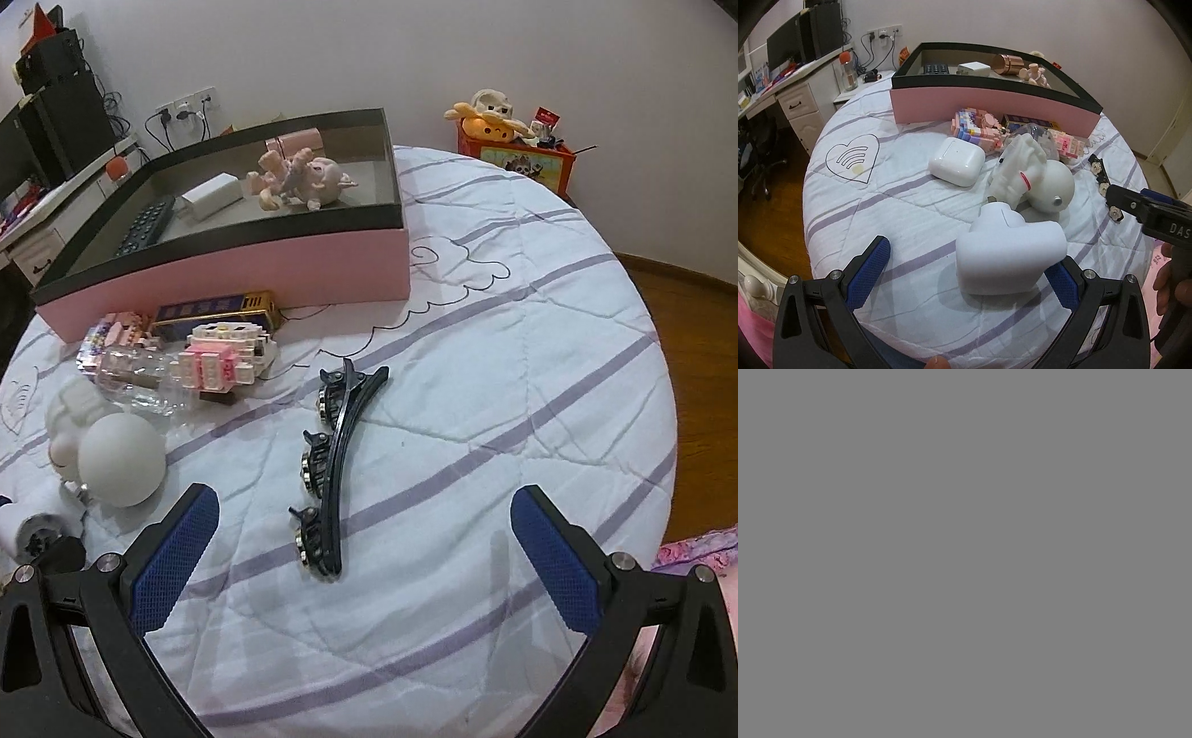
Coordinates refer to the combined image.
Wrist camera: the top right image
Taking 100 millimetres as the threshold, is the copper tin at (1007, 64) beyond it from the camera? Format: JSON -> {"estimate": true}
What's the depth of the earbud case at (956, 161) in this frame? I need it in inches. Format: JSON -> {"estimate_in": 5.5}
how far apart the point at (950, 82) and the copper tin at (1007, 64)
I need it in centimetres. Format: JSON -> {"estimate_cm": 21.3}
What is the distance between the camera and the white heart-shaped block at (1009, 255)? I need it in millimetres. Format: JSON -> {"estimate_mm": 75}
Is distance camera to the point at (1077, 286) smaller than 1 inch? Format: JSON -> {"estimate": false}
